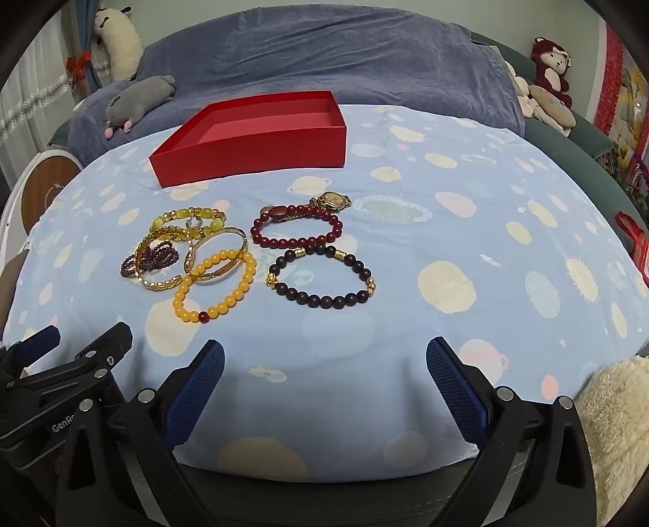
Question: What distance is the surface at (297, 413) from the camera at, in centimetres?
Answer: Depth: 11.9 centimetres.

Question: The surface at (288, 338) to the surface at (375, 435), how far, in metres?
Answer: ~0.077 metres

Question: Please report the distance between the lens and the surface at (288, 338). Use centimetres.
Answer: Estimated at 14.8 centimetres.

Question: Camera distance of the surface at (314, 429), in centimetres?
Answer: About 11.4 centimetres from the camera.

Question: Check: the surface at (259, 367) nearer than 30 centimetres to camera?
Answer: yes

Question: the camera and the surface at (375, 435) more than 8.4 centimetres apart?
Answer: yes

